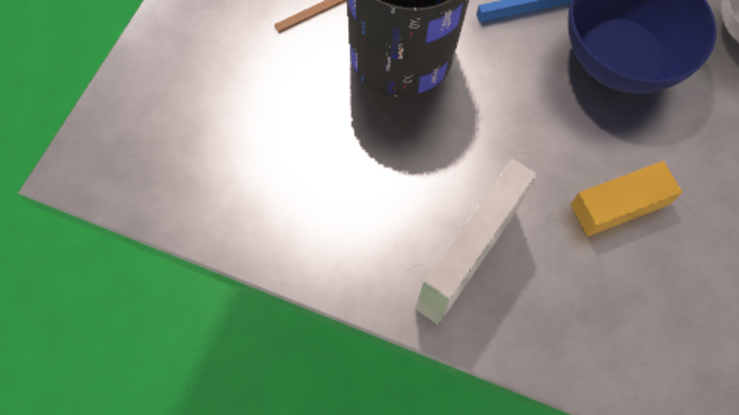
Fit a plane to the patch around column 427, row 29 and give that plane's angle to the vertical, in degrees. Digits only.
1
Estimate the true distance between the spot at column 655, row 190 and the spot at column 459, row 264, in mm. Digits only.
185
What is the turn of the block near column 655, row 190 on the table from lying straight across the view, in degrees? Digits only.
21
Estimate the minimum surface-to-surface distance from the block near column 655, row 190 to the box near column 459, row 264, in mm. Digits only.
44
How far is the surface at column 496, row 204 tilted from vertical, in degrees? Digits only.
90
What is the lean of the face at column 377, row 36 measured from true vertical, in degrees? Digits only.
1
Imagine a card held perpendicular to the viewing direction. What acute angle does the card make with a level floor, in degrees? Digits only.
21
